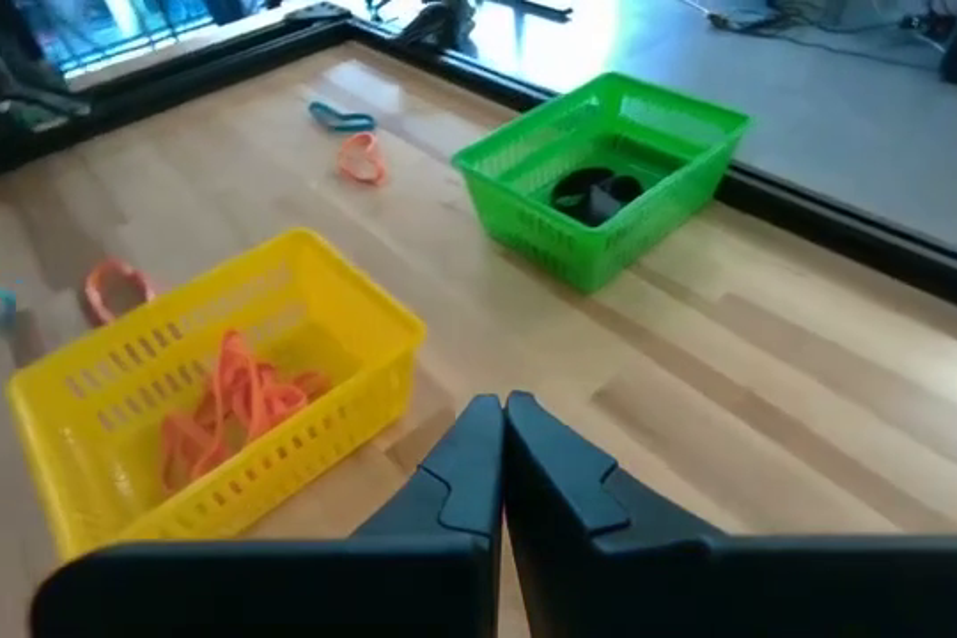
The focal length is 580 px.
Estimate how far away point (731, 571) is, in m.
0.035
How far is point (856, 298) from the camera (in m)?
0.309
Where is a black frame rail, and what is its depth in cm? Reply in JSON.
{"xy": [950, 273], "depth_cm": 29.6}
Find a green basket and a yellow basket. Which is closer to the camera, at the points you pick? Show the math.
Green basket: pixel (621, 124), depth ≈ 40.7 cm
Yellow basket: pixel (321, 321), depth ≈ 32.4 cm
Compare the depths: 32.4 < 40.7
Answer: yellow basket
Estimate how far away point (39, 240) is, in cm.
42.3
